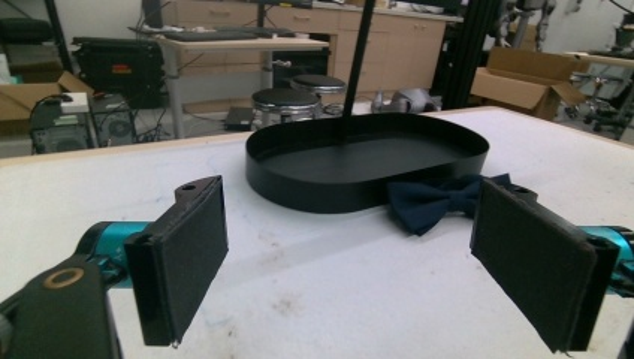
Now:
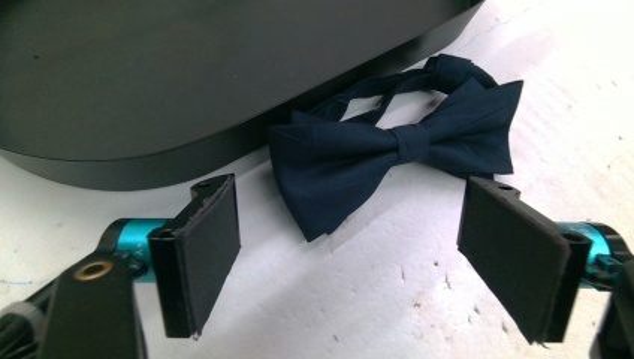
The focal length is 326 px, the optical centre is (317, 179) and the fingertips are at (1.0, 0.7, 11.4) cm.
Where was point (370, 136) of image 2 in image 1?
[434, 190]
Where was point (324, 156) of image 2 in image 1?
[413, 196]
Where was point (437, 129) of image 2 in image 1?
[468, 191]
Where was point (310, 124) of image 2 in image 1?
[405, 183]
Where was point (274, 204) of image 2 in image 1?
[388, 224]
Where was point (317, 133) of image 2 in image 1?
[409, 186]
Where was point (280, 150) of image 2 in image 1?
[392, 192]
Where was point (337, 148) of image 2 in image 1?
[418, 193]
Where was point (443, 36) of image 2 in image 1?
[467, 167]
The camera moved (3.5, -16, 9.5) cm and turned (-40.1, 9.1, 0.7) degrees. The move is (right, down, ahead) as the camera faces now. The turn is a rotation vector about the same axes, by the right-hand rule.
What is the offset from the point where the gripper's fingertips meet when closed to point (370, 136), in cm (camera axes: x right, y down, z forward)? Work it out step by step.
Same point in image 1: (434, 190)
Lens distortion: small
With the camera's turn undone = (434, 190) rotated by (40.1, -9.1, -0.7) degrees = (397, -73)
Parallax in y = -73 - 136 = -209 px
Pixels from centre = -73 - 179 = -252 px
Depth = (focal length * move down - pixels from centre * move ahead) / parallax = (326 * (-16) - (-252) * 9.5) / (-209) = (-5216 - (-2394)) / (-209) = -2822 / (-209) = 13.5 cm
Right of the camera = (x - centre x) * depth / focal length = (370 - 317) * 13.5 / 326 = 2.2 cm
Down from the camera = (y - centre y) * depth / focal length = (136 - 179) * 13.5 / 326 = -1.8 cm
Offset = (right, down, depth) - fingertips = (2.2, -1.8, 13.5) - (1.0, 0.7, 11.4) = (1.2, -2.5, 2.1) cm
Between the fingers? no
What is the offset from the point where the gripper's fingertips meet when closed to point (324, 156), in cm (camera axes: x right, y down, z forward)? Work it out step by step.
Same point in image 1: (413, 196)
Lens distortion: small
With the camera's turn undone = (413, 196) rotated by (40.1, -9.1, -0.7) degrees = (372, -65)
Parallax in y = -65 - 156 = -221 px
Pixels from centre = -65 - 179 = -244 px
Depth = (focal length * move down - pixels from centre * move ahead) / parallax = (326 * (-16) - (-244) * 9.5) / (-221) = (-5216 - (-2318)) / (-221) = -2898 / (-221) = 13.1 cm
Right of the camera = (x - centre x) * depth / focal length = (324 - 317) * 13.1 / 326 = 0.3 cm
Down from the camera = (y - centre y) * depth / focal length = (156 - 179) * 13.1 / 326 = -0.9 cm
Offset = (right, down, depth) - fingertips = (0.3, -0.9, 13.1) - (1.0, 0.7, 11.4) = (-0.7, -1.6, 1.7) cm
Between the fingers? no
